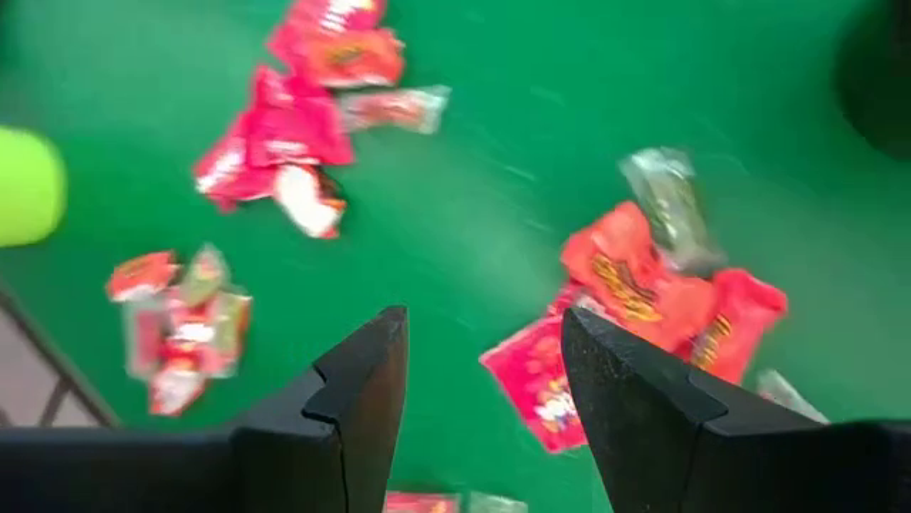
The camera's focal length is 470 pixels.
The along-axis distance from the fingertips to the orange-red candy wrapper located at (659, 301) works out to 4.9 in.
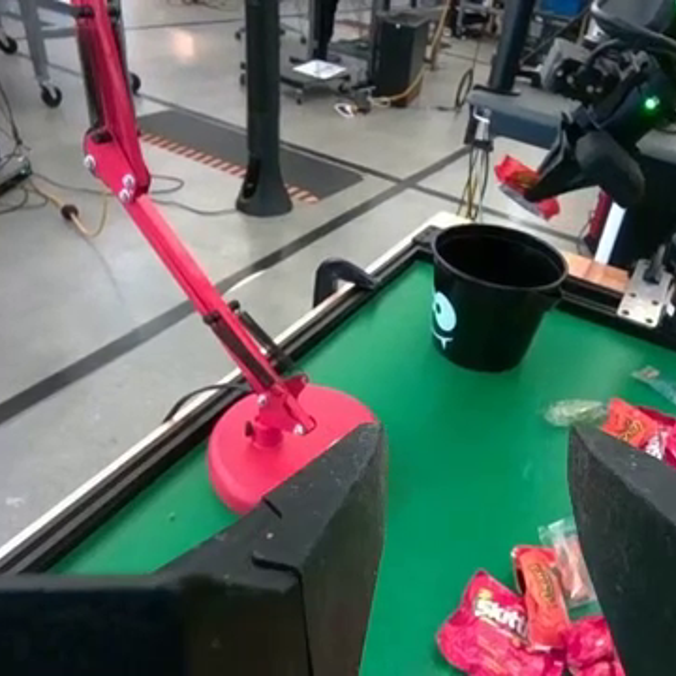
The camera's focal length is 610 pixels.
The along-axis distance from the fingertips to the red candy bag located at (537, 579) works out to 10.2 in.
